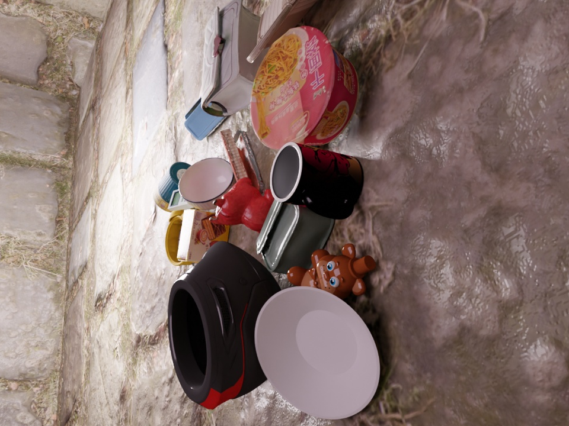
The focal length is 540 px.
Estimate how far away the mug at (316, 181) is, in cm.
73.2
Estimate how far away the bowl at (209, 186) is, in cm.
110.3
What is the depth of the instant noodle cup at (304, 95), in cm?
79.9
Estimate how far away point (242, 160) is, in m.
1.018
